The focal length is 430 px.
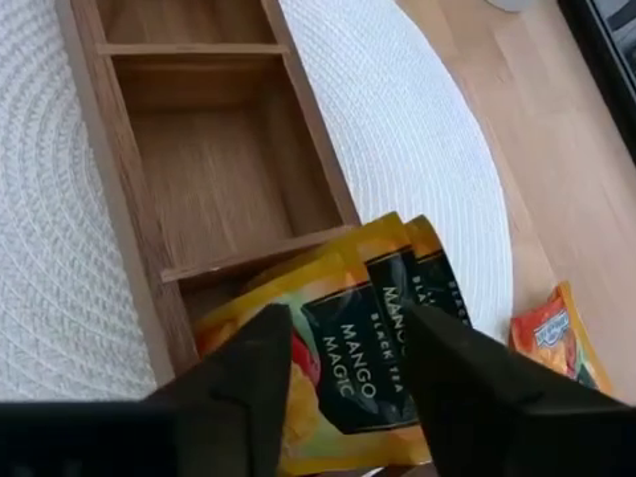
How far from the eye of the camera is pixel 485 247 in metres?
0.251

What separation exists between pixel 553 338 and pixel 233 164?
205 mm

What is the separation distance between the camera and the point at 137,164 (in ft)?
0.439

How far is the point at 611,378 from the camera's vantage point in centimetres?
26.4

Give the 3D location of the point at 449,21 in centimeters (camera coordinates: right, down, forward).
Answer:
(9.5, -15.6, 31.1)

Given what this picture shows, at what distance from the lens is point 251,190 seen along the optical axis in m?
0.191

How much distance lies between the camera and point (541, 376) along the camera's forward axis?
0.066 metres

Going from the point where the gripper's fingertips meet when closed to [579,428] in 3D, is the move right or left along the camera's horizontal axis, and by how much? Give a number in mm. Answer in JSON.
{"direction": "right", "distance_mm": 22}

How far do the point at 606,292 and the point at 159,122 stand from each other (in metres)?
0.295

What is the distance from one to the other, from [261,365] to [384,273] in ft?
0.195

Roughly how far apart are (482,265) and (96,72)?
210mm

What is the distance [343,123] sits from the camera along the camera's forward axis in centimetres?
23.3

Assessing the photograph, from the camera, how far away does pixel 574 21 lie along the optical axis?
391 mm

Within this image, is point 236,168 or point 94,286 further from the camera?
point 236,168

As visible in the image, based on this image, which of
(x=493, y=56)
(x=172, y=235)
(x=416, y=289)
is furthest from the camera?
(x=493, y=56)

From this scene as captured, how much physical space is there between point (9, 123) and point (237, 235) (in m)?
0.097

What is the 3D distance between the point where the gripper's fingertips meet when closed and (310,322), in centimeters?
1.7

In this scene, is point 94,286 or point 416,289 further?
point 94,286

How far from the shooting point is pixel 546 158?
31.0cm

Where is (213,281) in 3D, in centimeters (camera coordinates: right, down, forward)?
(-3.5, 1.5, 14.4)

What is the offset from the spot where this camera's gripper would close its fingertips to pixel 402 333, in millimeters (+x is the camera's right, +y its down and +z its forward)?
(16, 7, 8)

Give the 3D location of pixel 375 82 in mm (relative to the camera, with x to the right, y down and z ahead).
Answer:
(34, -92, 253)

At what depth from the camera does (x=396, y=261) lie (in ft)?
0.398

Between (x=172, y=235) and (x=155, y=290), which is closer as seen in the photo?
(x=155, y=290)

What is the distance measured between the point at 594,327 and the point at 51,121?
31.8cm

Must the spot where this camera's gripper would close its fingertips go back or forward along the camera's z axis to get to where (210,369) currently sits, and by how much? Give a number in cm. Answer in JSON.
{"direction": "back", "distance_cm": 4.2}

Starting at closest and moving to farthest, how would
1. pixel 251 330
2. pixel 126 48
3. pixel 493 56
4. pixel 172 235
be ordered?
pixel 251 330 → pixel 126 48 → pixel 172 235 → pixel 493 56
